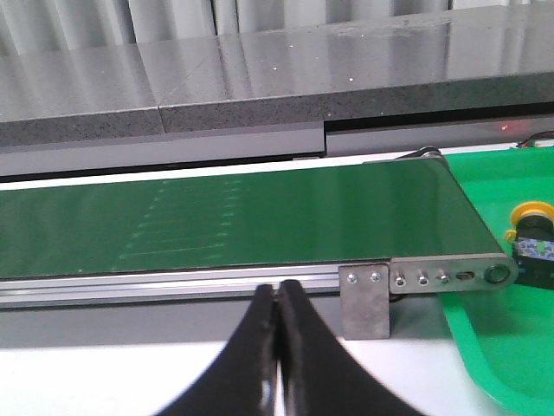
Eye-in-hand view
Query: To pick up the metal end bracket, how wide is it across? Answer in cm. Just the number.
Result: 3.4
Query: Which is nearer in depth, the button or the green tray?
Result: green tray
